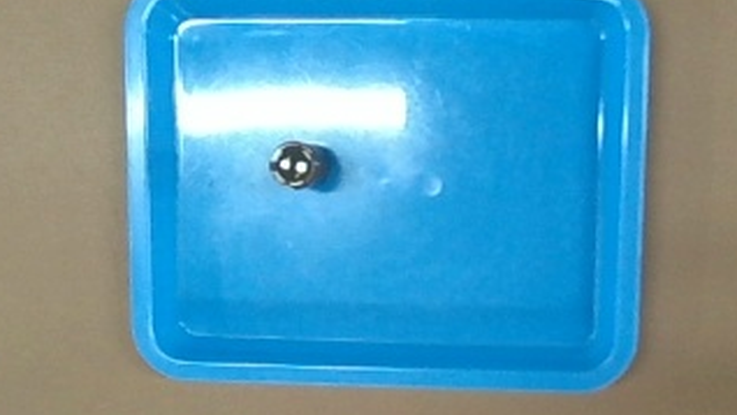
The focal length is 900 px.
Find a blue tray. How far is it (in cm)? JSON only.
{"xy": [464, 110], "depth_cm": 59.7}
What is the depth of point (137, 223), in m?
0.592
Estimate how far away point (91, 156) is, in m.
0.612
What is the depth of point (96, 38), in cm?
60.3
